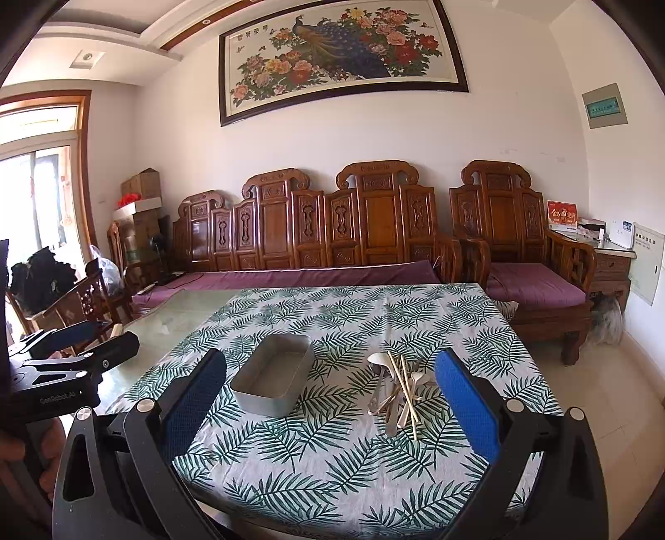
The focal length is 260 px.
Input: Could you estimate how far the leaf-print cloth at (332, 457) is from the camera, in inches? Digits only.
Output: 12.9
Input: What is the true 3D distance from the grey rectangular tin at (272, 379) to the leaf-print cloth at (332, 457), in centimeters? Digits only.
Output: 23.7
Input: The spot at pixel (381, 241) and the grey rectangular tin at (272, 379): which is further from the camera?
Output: spot at pixel (381, 241)
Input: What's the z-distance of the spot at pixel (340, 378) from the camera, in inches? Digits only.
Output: 20.0
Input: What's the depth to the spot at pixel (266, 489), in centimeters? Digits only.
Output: 27.0
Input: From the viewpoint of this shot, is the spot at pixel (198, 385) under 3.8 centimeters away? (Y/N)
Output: N
